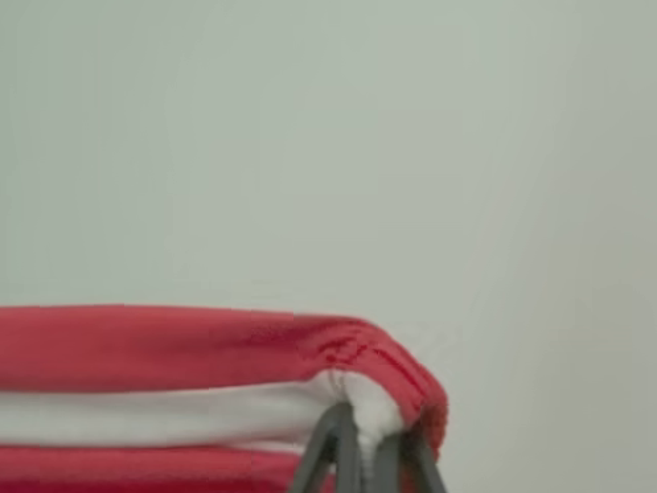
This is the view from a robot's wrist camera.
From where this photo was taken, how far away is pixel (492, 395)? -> 46.0 cm
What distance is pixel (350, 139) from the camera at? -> 49.5 cm
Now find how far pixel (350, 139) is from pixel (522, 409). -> 23.5 cm
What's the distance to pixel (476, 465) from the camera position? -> 46.5 cm
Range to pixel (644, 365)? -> 42.7 cm
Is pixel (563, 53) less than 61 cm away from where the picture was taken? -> yes
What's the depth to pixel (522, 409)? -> 45.2 cm
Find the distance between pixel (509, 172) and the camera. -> 46.7 cm
